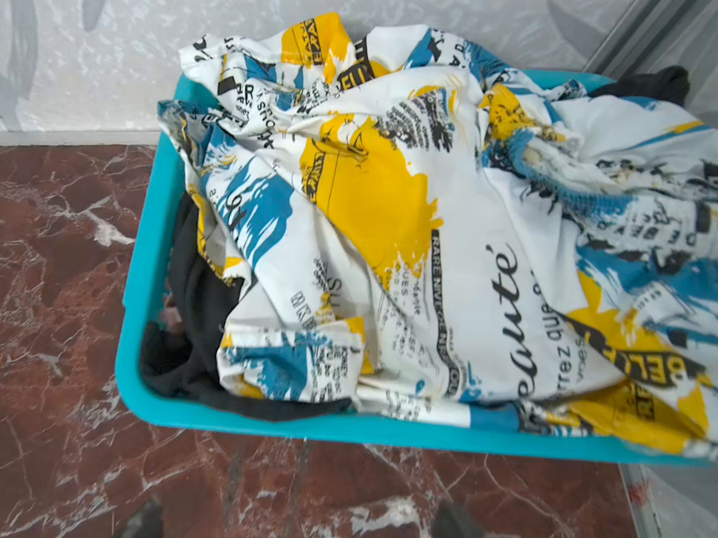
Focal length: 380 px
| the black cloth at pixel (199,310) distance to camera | 21.5 centimetres |
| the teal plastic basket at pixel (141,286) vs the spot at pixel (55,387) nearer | The teal plastic basket at pixel (141,286) |
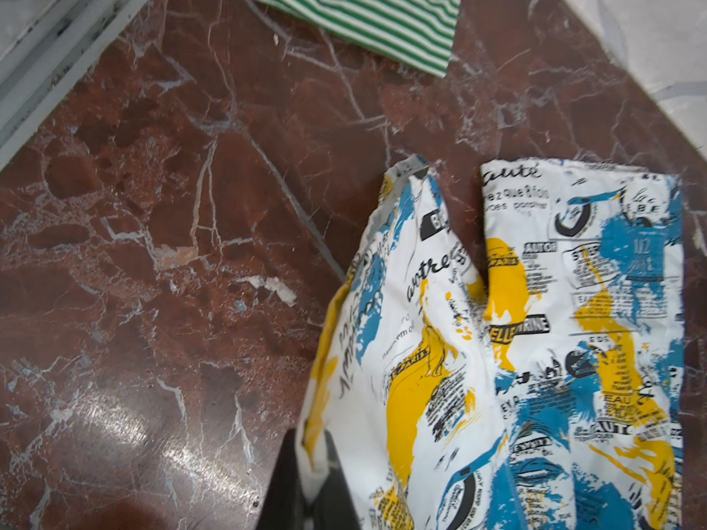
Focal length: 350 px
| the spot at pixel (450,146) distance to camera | 37.8 centimetres |
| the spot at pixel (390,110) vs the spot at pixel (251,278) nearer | The spot at pixel (251,278) |
